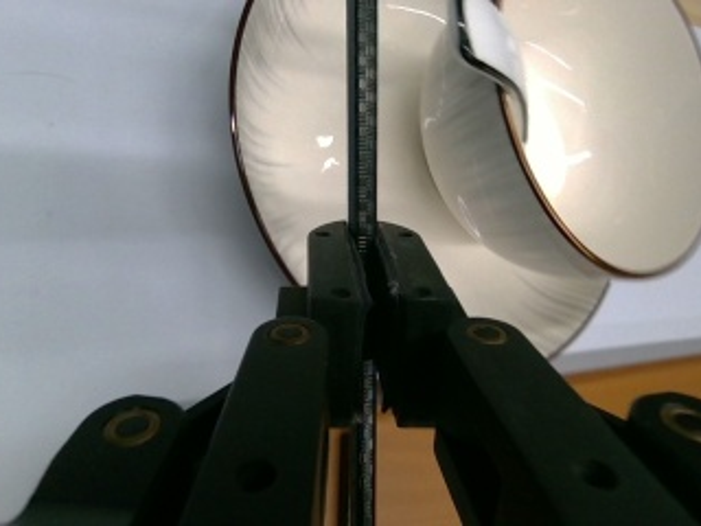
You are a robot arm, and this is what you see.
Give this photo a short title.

Gripper above a tea set

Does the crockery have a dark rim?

Yes, it has a thin brown rim.

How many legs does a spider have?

Eight legs

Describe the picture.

A black gripper holds a thin dark strip upright between its jaws, in front of a cream cup tilted on a matching saucer on a white surface.

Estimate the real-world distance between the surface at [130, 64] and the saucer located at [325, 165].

About 74 mm

